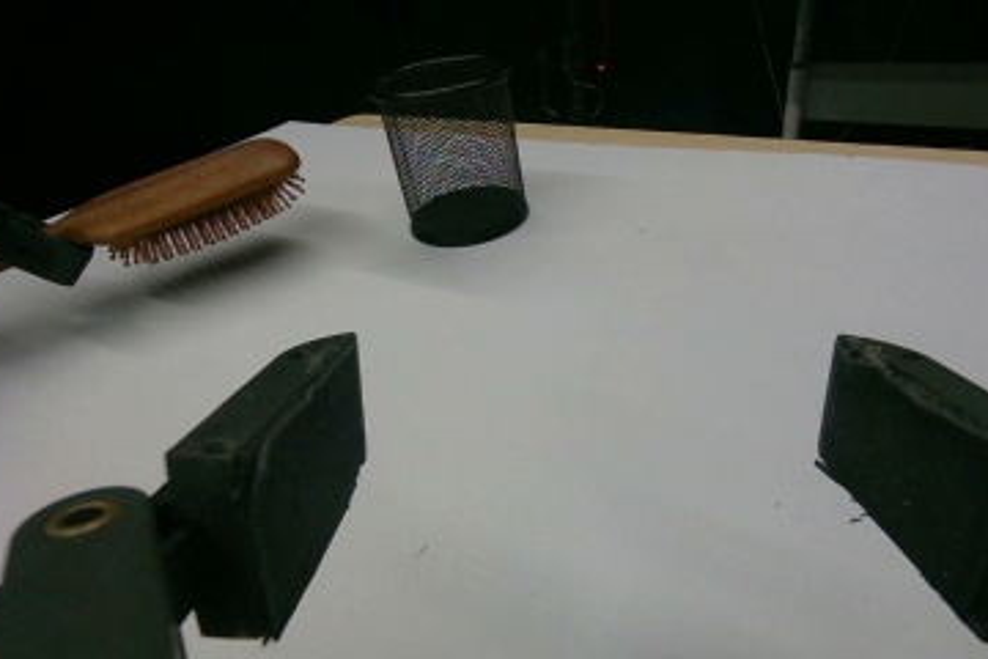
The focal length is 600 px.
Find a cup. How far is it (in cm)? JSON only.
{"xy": [440, 100], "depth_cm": 33.1}
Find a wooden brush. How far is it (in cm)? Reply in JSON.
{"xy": [204, 199], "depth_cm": 35.5}
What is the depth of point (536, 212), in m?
0.41
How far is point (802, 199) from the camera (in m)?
0.38
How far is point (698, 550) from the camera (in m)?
0.19
